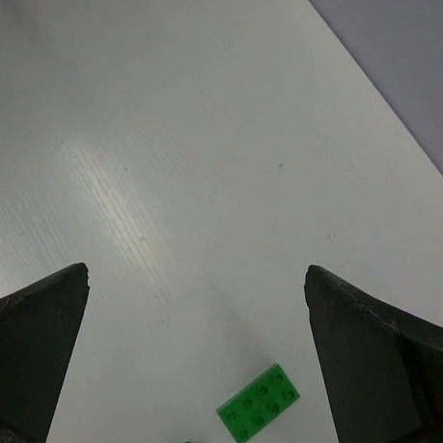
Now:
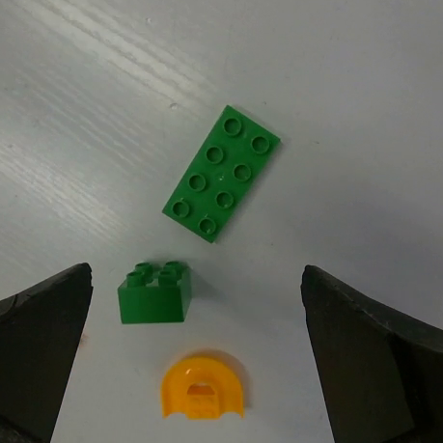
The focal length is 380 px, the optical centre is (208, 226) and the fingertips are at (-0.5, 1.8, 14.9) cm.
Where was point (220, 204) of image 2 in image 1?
[256, 422]
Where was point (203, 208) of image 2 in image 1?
[244, 421]
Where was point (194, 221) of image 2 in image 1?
[236, 427]
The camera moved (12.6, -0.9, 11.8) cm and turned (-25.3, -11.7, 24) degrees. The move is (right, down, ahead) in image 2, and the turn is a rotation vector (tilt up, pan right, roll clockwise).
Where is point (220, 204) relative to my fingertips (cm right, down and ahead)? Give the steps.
Same point in image 1: (256, 422)
Lens distortion: small
Without the rotation = (256, 422) rotated by (25.3, 11.7, -24) degrees = (368, 199)
Parallax in x = 368 − 220 = 148 px
Pixels from centre = 368 − 208 = 160 px
Depth = (focal length × move right − pixels from centre × move ahead) / parallax = (380 × 12.6 − 160 × 11.8) / 148 = (4788 − 1888) / 148 = 2900 / 148 = 19.6 cm
Right of the camera = (x − centre x) × depth / focal length = (220 − 208) × 19.6 / 380 = 0.6 cm
Down from the camera = (y − centre y) × depth / focal length = (204 − 226) × 19.6 / 380 = -1.1 cm
From the fingertips = (right, down, depth) − fingertips = (0.6, -1.1, 19.6) − (-0.5, 1.8, 14.9) = (1.1, -2.9, 4.7) cm
Would closing now pinch that exact spot? no
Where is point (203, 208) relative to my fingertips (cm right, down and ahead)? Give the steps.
Same point in image 1: (244, 421)
Lens distortion: small
Without the rotation = (244, 421) rotated by (25.3, 11.7, -24) degrees = (356, 203)
Parallax in x = 356 − 203 = 153 px
Pixels from centre = 356 − 208 = 148 px
Depth = (focal length × move right − pixels from centre × move ahead) / parallax = (380 × 12.6 − 148 × 11.8) / 153 = (4788 − 1746.4) / 153 = 3041.6 / 153 = 19.9 cm
Right of the camera = (x − centre x) × depth / focal length = (203 − 208) × 19.9 / 380 = -0.3 cm
Down from the camera = (y − centre y) × depth / focal length = (208 − 226) × 19.9 / 380 = -0.9 cm
From the fingertips = (right, down, depth) − fingertips = (-0.3, -0.9, 19.9) − (-0.5, 1.8, 14.9) = (0.2, -2.7, 5.0) cm
Would closing now pinch that exact spot? no
